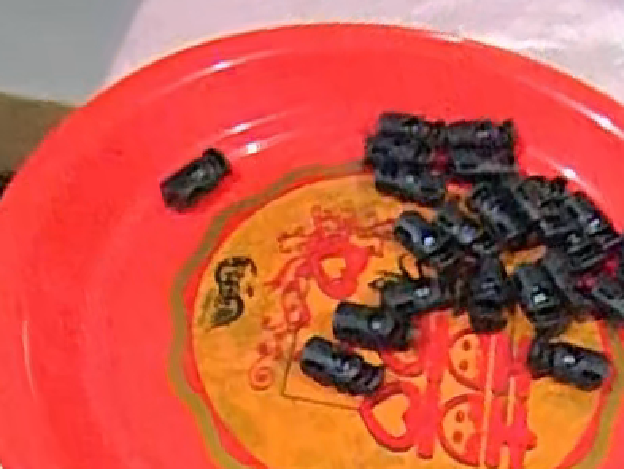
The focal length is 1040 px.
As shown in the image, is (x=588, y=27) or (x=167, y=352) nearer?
(x=167, y=352)

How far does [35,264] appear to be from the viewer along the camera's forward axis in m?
0.345

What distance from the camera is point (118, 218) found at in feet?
1.206

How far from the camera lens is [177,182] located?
379 millimetres

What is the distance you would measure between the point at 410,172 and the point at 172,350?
0.115 meters

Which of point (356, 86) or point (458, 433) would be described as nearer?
point (458, 433)

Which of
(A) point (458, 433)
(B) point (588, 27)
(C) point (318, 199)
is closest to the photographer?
(A) point (458, 433)

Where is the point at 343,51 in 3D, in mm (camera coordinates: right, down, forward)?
(13, -70, 412)

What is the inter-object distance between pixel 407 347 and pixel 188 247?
0.280ft

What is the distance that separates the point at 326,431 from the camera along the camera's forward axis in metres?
0.324

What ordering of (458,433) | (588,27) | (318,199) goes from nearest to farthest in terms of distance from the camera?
(458,433) < (318,199) < (588,27)

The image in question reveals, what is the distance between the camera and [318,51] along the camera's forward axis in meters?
0.412

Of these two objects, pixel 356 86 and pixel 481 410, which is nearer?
pixel 481 410

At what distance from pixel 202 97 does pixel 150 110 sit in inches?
0.80

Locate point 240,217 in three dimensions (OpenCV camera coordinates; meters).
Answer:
(-0.025, -0.006, 0.378)

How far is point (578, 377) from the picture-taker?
0.340 metres

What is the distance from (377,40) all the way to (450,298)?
0.114 metres

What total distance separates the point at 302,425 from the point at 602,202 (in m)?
0.147

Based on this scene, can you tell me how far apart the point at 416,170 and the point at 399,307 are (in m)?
0.064

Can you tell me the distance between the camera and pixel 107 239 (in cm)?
36.1

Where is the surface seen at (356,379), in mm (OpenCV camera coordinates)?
(15, 47, 332)

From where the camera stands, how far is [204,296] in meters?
0.353

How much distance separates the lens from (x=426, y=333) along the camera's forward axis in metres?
0.348
